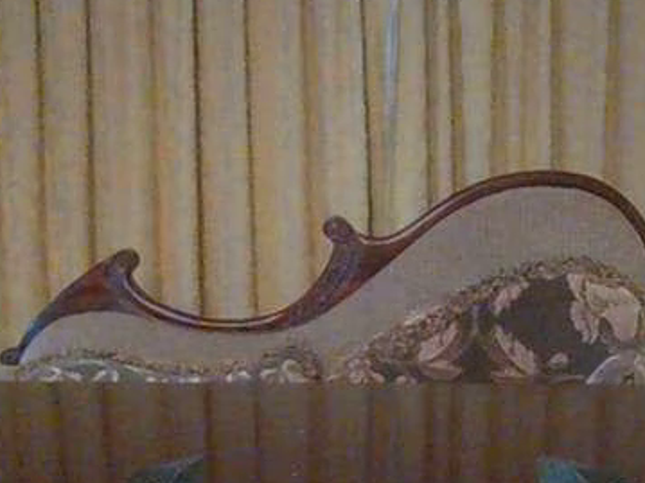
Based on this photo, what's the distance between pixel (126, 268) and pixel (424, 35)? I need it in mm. 1184 mm
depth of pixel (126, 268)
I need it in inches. 73.2 in
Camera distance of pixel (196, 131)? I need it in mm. 2353 mm
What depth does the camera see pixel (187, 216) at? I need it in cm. 235.2 cm
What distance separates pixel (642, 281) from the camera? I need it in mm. 1694 mm
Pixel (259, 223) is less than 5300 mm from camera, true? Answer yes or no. Yes
